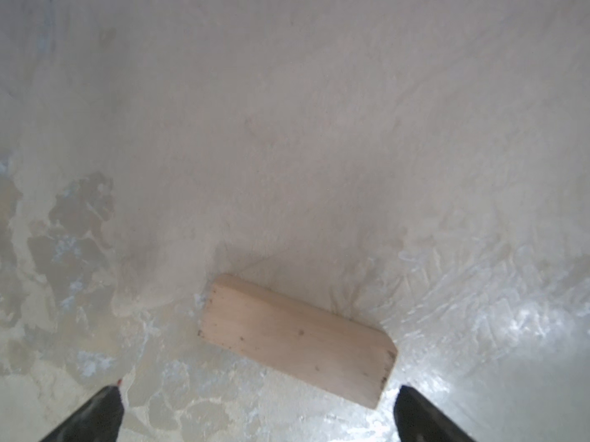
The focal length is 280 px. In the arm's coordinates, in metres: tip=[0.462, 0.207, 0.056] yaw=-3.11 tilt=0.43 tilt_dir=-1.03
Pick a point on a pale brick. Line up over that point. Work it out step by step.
Pale brick: pixel (296, 340)
Spot straight below the gripper: (267, 373)
Offset right in the picture ~ 0.011 m
Offset up in the picture ~ 0.015 m
Picture right, in the arm's axes = (cos(yaw), sin(yaw)) = (cos(-3.11), sin(-3.11)) = (-1.000, -0.032)
Picture up, in the arm's axes = (-sin(yaw), cos(yaw)) = (0.032, -1.000)
Move = offset right * picture right + offset up * picture up = 0.011 * (-1.000, -0.032) + 0.015 * (0.032, -1.000) = (-0.011, -0.015) m
Goal = tip + move = (0.462, 0.207) + (-0.011, -0.015) = (0.451, 0.192) m
Distance to move = sqrt((-0.011)**2 + (-0.015)**2) = 0.019 m
Lined up before the move (within 0.02 m)? 0.019 < 0.02, so yes
